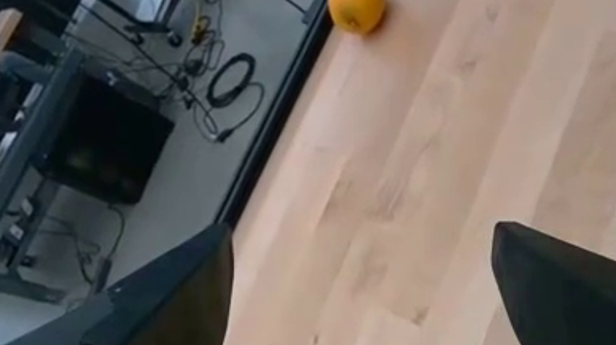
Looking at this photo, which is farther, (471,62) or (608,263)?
(471,62)

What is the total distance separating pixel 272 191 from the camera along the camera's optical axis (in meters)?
0.549

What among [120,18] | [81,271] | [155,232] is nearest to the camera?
[155,232]

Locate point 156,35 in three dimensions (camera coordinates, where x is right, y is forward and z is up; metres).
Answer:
(-0.965, 3.278, 0.874)

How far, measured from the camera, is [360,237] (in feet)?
1.461

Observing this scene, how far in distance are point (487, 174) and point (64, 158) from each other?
2396 millimetres

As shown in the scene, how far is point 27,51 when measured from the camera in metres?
2.551

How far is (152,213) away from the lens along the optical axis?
250.5 centimetres

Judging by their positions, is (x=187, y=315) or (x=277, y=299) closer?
(x=187, y=315)

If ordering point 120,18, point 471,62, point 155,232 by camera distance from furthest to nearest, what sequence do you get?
point 120,18 → point 155,232 → point 471,62

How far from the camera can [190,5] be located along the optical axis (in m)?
3.139

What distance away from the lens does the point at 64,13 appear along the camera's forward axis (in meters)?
3.016

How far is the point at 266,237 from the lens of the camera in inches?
20.73

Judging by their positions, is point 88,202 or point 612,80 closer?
point 612,80

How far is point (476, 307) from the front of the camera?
0.353 meters

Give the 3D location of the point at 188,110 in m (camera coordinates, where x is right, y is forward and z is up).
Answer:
(-0.623, 2.693, 0.324)

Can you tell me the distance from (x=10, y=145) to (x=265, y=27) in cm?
135.7

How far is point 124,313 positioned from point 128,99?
2685 millimetres

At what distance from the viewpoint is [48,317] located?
2.795m

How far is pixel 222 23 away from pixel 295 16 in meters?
0.660

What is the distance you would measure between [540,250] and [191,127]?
8.459 feet

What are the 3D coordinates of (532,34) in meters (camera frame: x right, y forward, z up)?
(0.182, 0.413, 0.112)
